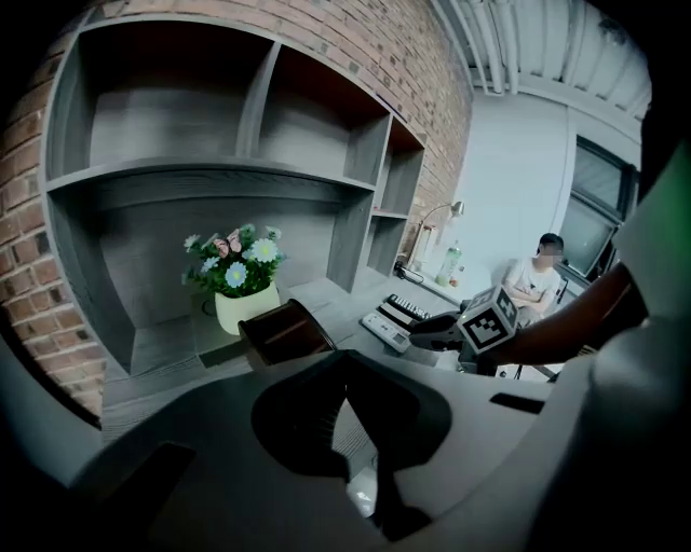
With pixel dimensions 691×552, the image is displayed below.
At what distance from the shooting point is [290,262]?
48.5 centimetres

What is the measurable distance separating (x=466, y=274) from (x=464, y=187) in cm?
113.2

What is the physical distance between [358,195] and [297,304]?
345mm

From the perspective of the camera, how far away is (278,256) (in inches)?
12.43

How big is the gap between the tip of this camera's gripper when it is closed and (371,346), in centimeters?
28.7

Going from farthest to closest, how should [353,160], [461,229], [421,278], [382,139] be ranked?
1. [461,229]
2. [421,278]
3. [353,160]
4. [382,139]

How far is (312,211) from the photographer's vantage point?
454mm

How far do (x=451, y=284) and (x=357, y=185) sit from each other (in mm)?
690

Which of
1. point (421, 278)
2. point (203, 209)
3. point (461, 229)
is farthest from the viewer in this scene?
point (461, 229)

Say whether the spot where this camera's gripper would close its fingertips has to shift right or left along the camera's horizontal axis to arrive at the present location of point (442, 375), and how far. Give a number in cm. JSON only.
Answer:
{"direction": "right", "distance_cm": 3.5}

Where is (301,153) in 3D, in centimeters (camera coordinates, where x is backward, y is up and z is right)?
(-34.8, 30.2, -10.5)

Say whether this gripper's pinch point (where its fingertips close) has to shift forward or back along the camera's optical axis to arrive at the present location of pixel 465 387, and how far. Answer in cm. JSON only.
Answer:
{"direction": "back", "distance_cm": 6.5}

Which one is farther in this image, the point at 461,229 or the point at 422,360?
the point at 461,229

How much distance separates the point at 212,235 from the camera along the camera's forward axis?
11.70 inches

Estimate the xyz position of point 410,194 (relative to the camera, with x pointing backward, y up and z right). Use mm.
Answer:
(-568, 306, 258)

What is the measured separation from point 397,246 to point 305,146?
0.50m

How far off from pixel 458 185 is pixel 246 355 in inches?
85.55

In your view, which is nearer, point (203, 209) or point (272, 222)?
point (203, 209)

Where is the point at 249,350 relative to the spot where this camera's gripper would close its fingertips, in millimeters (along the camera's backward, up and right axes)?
(-111, -68, -155)

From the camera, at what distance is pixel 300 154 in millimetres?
348

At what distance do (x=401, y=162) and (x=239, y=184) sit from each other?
0.58 meters

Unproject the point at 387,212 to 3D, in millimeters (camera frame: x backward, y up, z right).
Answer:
(-488, 192, 136)

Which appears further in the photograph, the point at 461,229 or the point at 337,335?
the point at 461,229

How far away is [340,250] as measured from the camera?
0.54 metres

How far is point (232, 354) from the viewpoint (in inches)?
10.09

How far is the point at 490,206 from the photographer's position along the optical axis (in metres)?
1.26

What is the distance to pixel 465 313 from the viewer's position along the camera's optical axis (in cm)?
21.5
